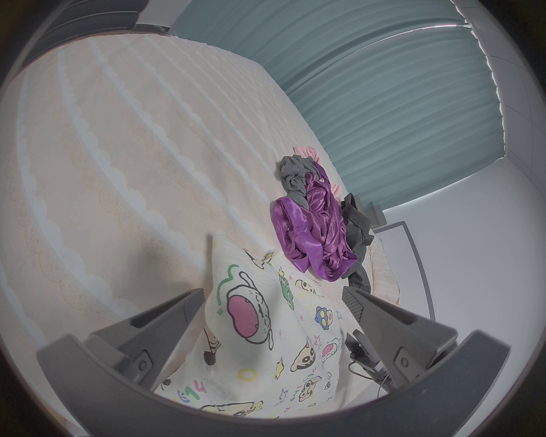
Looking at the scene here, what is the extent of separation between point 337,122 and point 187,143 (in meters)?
1.466

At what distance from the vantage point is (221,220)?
0.173m

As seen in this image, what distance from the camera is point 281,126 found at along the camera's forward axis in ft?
1.541

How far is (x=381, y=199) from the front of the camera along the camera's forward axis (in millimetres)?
1609

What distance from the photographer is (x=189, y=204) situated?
148 millimetres

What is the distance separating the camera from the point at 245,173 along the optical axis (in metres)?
0.235

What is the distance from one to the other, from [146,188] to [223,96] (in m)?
0.293

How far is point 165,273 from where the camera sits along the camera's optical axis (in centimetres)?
10.8

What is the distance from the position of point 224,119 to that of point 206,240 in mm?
233

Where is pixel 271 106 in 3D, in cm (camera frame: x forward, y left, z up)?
(48.2, 0.6, 43.0)

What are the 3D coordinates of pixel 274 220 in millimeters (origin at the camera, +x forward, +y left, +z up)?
(248, -3, -2)

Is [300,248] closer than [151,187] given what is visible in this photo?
No

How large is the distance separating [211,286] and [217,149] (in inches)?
7.52

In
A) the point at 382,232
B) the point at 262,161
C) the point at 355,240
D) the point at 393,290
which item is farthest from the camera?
the point at 382,232

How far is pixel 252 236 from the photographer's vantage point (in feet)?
0.664

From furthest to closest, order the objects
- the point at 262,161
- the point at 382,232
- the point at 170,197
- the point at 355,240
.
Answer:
the point at 382,232 > the point at 355,240 > the point at 262,161 > the point at 170,197

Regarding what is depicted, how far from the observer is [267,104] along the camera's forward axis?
18.25 inches

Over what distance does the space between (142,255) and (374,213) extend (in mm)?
2104

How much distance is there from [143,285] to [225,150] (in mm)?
211

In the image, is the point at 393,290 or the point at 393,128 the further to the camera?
the point at 393,128

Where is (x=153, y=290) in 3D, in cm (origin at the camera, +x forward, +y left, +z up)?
(9.4, 9.9, -5.9)

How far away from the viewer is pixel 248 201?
0.726 feet
